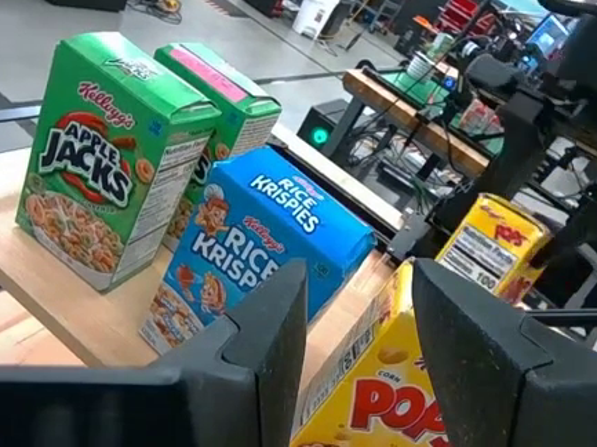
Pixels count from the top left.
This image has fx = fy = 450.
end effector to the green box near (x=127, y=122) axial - 11.8 centimetres.
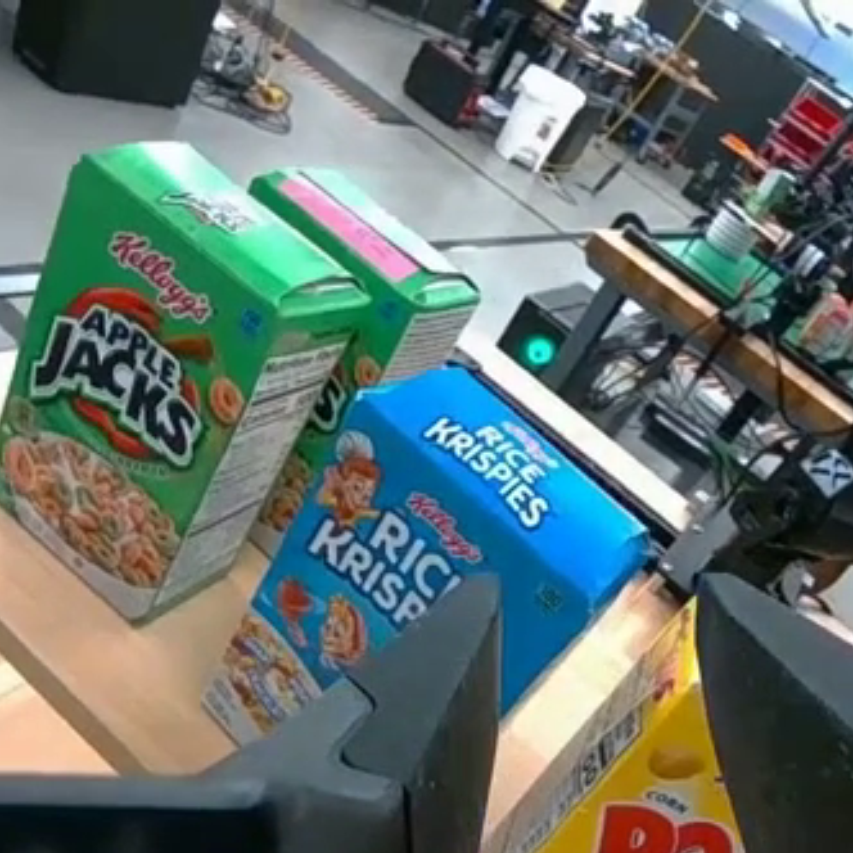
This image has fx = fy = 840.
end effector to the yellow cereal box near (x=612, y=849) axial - 5.9 centimetres.
